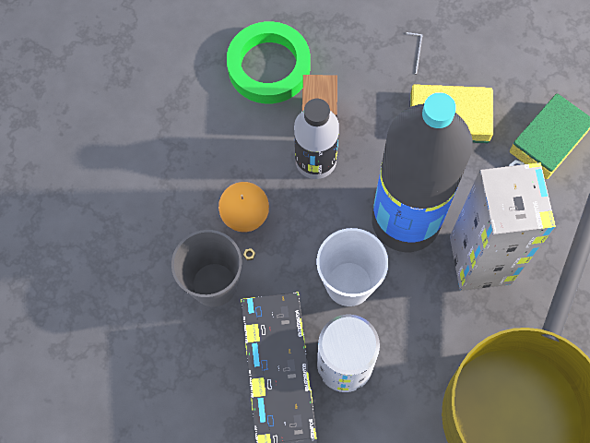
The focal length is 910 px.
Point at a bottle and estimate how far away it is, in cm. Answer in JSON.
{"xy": [420, 173], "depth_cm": 91.1}
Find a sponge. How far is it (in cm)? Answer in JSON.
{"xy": [551, 135], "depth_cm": 115.3}
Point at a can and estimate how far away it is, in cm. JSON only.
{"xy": [347, 353], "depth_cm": 96.9}
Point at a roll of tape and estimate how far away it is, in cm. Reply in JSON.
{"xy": [264, 36], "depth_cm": 122.4}
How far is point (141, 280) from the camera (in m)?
1.127
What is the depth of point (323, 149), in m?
1.085
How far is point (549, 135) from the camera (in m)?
1.153
